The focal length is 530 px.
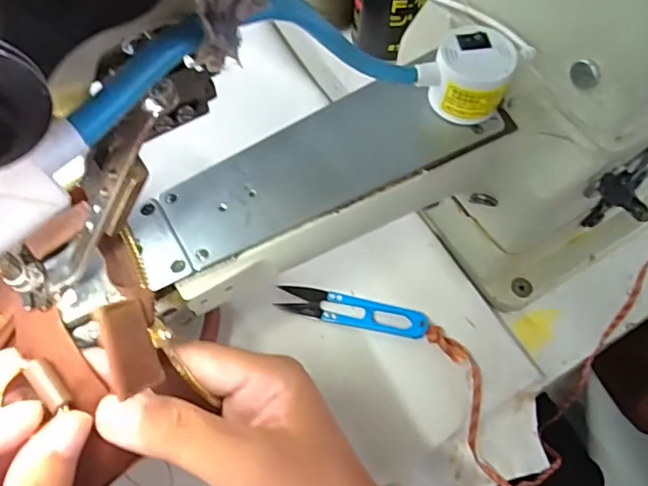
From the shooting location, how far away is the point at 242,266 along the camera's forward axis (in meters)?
0.24

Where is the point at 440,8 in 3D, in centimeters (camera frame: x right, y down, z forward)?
(6.8, -13.7, 30.9)

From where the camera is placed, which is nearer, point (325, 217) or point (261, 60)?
point (325, 217)

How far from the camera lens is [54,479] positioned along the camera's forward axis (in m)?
0.18

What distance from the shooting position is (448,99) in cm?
25.1

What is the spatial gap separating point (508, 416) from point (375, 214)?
19.0 cm

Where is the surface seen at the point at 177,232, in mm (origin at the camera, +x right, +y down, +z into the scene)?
(-65, -5, 235)

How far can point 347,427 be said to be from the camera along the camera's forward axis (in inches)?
12.80

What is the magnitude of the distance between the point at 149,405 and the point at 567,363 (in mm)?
289

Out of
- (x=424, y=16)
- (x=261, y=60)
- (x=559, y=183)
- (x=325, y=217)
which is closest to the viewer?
(x=325, y=217)

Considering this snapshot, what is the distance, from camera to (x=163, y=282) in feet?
0.74

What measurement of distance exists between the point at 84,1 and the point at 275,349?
0.922ft

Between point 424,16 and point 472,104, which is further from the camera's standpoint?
point 424,16

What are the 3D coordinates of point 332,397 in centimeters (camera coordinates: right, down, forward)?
(0.6, 9.7, 33.2)

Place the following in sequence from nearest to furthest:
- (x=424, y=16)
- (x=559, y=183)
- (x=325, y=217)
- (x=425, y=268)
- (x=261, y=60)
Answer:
1. (x=325, y=217)
2. (x=559, y=183)
3. (x=424, y=16)
4. (x=425, y=268)
5. (x=261, y=60)

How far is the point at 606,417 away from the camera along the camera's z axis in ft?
1.98

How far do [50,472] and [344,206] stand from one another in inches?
6.13

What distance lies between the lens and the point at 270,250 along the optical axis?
240 mm

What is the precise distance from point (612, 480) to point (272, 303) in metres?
0.52

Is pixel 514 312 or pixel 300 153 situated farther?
pixel 514 312

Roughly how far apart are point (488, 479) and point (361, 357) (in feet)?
0.38

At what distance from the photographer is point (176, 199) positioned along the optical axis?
0.24m

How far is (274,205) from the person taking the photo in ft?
0.79
